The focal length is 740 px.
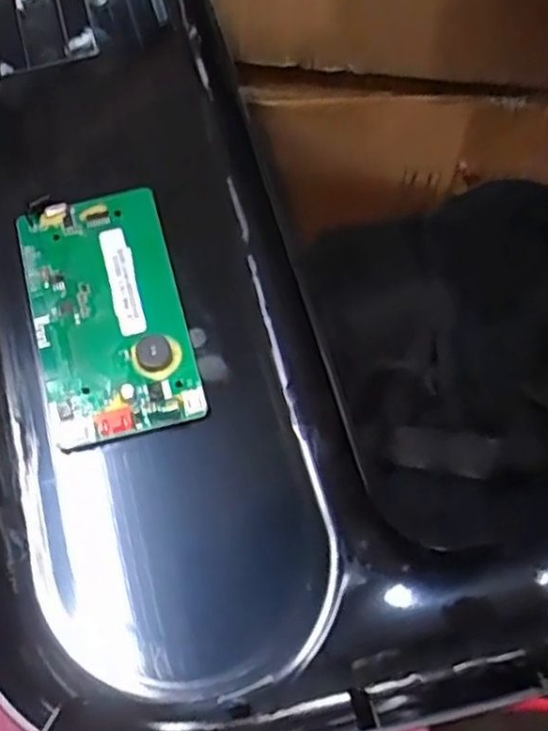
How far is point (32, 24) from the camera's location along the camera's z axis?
40.2 cm

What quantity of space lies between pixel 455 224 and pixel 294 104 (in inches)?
8.82

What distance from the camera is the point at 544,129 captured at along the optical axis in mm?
674

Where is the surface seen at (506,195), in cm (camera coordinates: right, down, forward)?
(15.4, -11.5, 52.5)

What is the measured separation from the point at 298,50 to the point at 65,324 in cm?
41.8

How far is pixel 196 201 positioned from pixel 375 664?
0.854 ft

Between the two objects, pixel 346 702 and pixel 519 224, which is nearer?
pixel 346 702

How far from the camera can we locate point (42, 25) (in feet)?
1.327

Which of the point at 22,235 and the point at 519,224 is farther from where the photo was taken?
the point at 519,224

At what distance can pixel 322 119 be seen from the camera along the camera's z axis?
670 millimetres

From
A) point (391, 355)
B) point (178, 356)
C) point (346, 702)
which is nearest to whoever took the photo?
point (346, 702)

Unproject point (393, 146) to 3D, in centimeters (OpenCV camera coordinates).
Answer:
(10.5, -20.0, 69.2)

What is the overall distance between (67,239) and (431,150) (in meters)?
0.474

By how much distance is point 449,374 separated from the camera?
1.522 feet

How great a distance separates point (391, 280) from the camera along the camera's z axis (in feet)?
1.612

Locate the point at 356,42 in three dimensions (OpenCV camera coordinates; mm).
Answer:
(64, -259, 606)

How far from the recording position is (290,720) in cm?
23.8

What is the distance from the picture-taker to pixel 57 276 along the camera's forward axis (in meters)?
0.300

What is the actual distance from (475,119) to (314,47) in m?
0.162

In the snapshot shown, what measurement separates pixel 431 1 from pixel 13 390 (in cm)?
46.0

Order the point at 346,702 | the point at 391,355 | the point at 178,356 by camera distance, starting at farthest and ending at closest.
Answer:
the point at 391,355 > the point at 178,356 > the point at 346,702

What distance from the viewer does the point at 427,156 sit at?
2.295ft
